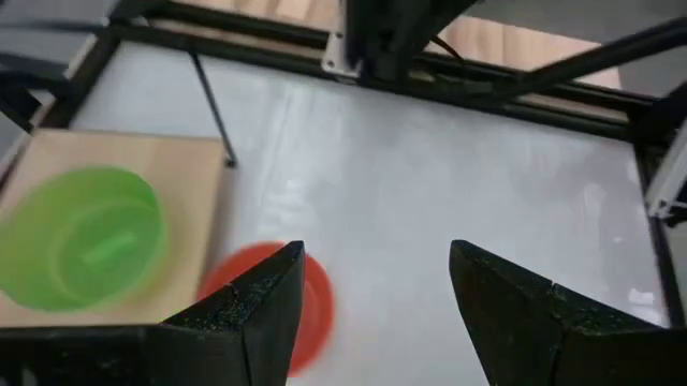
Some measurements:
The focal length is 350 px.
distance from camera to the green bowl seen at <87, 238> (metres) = 0.305
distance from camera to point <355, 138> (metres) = 0.450
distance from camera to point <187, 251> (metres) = 0.326
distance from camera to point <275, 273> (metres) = 0.080
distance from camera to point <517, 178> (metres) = 0.448
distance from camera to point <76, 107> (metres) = 0.417
